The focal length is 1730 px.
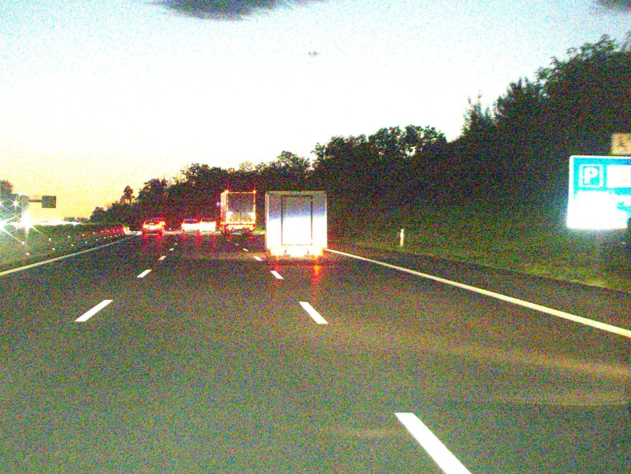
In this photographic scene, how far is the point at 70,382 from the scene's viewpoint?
1563cm

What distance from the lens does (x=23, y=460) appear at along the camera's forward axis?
1076 cm

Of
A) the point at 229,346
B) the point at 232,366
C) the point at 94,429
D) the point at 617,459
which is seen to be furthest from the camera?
the point at 229,346

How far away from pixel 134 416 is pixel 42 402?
3.51 feet

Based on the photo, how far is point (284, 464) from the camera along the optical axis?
34.7ft

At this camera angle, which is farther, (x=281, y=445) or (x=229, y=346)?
(x=229, y=346)

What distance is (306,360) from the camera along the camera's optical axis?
1838 cm

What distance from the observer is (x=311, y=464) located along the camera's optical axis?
10651 mm

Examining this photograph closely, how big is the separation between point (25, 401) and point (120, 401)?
78 centimetres

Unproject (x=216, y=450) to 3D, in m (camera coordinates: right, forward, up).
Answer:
(-0.65, 11.29, -1.38)

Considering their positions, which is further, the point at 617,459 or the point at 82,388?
the point at 82,388

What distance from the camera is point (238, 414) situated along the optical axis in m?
13.3

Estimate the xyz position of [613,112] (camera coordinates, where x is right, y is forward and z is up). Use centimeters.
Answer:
(1374, 8034, 570)

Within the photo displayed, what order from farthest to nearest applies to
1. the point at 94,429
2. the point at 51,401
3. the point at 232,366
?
the point at 232,366, the point at 51,401, the point at 94,429

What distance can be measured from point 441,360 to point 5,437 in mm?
7503

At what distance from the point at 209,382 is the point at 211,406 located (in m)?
2.04

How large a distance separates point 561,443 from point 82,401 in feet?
13.8

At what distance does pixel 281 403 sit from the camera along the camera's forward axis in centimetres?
1390

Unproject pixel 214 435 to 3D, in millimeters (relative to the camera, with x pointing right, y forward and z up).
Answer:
(-694, 11925, -1359)

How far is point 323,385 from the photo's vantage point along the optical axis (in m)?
15.5

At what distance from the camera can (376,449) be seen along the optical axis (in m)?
11.3

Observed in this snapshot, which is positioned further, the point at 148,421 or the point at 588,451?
the point at 148,421

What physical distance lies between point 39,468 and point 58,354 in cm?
832
